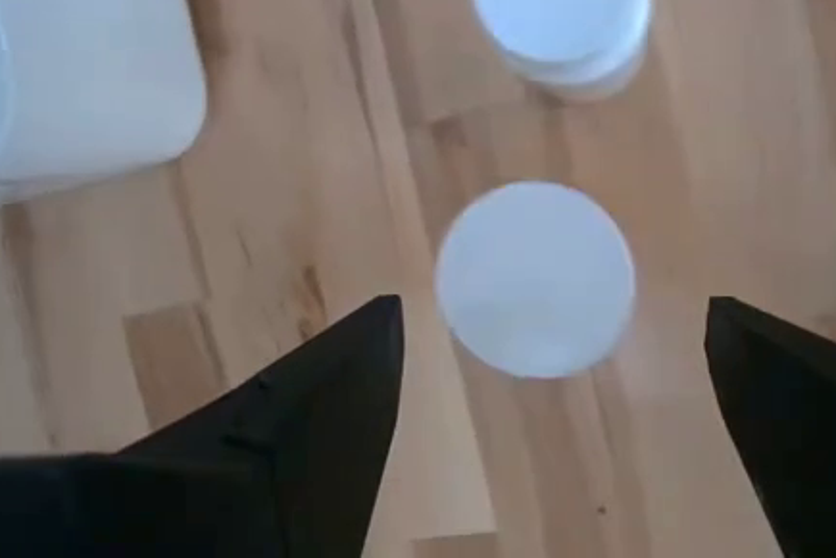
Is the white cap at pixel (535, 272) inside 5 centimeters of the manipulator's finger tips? yes
